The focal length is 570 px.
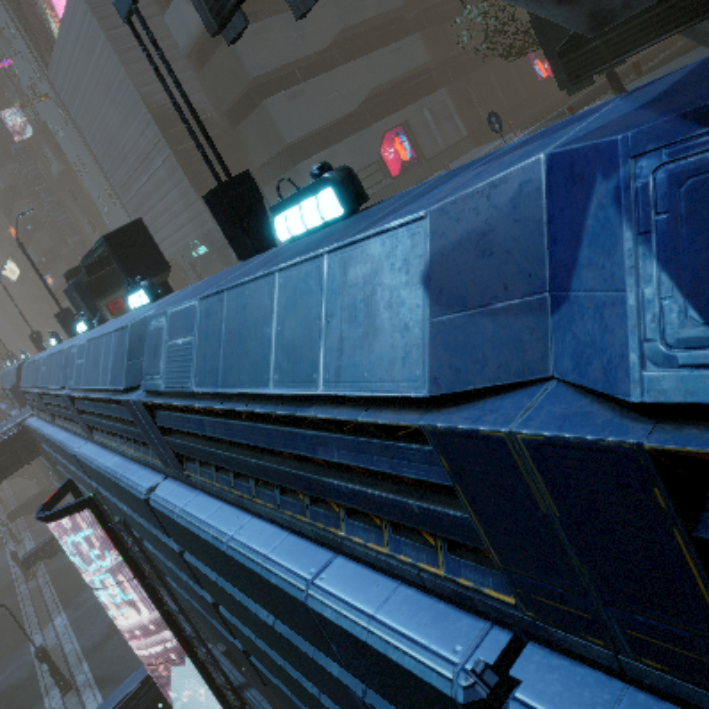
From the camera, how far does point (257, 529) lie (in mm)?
5518

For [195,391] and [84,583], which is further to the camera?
[84,583]

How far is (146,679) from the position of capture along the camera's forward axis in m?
16.3

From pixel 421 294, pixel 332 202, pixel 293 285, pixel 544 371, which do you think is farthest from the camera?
pixel 332 202

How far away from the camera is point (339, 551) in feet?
15.0

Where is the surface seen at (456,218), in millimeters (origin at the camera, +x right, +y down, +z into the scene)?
(479, -667, 2789)

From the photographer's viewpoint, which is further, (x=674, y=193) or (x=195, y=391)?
(x=195, y=391)

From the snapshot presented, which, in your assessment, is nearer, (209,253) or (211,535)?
(211,535)

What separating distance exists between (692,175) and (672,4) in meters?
9.65

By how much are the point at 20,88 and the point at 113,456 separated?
129ft

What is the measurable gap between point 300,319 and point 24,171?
47183 mm

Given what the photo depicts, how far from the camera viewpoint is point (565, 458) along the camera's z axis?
2249 millimetres

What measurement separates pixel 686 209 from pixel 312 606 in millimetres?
3598

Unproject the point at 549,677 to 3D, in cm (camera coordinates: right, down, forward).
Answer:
(90, 151, 298)

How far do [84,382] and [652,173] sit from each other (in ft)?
32.9

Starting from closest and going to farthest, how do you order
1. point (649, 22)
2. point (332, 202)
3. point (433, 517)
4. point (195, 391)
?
1. point (433, 517)
2. point (332, 202)
3. point (195, 391)
4. point (649, 22)

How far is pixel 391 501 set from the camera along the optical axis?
3487mm

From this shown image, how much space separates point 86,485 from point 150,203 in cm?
1873

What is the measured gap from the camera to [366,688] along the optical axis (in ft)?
15.4

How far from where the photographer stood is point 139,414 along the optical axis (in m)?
7.22

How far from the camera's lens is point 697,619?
7.44 feet

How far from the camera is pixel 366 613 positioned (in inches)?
153

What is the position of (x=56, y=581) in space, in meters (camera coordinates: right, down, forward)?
(-20.42, 15.37, 37.89)
